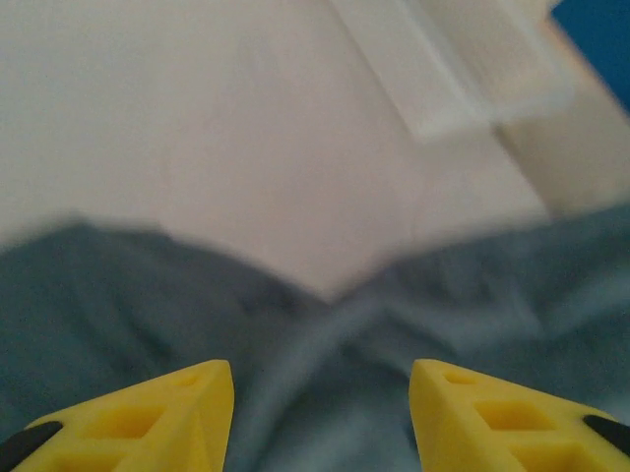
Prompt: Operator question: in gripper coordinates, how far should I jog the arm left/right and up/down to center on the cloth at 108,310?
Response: left: 5.5 in / down: 3.3 in

